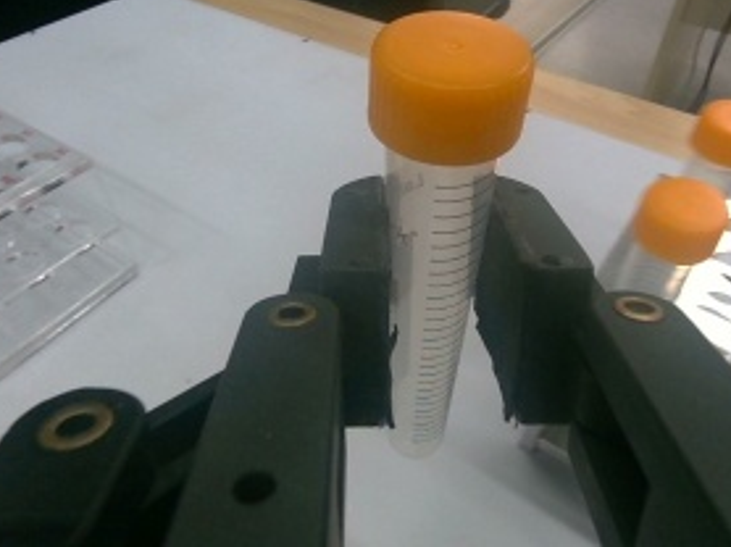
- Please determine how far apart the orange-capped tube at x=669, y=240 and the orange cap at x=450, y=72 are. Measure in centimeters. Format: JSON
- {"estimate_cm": 9.4}
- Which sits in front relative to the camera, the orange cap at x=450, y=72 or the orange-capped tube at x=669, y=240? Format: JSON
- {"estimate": "orange cap"}
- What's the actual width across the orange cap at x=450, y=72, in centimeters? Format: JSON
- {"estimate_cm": 1.8}
